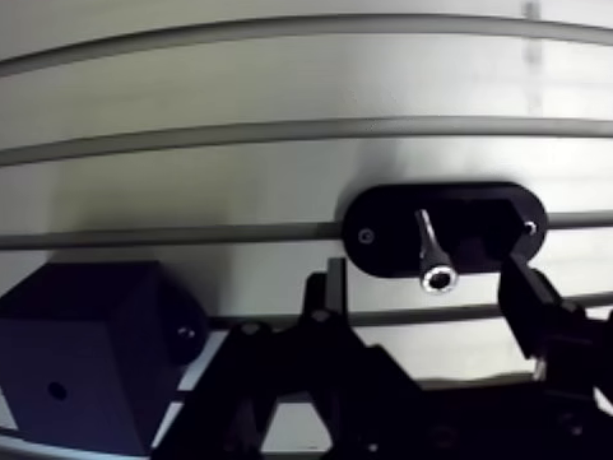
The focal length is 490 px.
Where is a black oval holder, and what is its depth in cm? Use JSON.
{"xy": [376, 223], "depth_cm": 23.1}
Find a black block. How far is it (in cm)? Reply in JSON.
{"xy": [70, 352], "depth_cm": 18.2}
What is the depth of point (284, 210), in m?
0.239
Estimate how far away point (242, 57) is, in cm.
21.6
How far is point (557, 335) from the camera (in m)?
0.117
